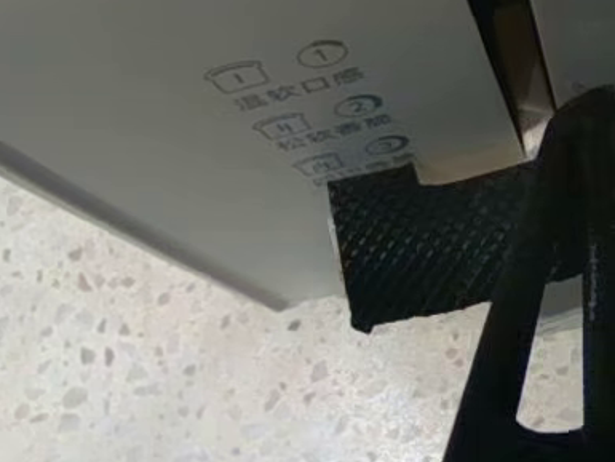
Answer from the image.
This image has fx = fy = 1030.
The vector from the surface at <77, 227> to the surface at <296, 387> has a length of 61 mm.
The vector from the surface at <240, 341> to the surface at <34, 342> has a length of 46 mm.
The vector from the surface at <195, 322> to the surface at <259, 355> has a length of 16 mm.
The depth at the surface at <259, 355> is 223 mm.
The range from the camera to the surface at <296, 387> is 219 mm.
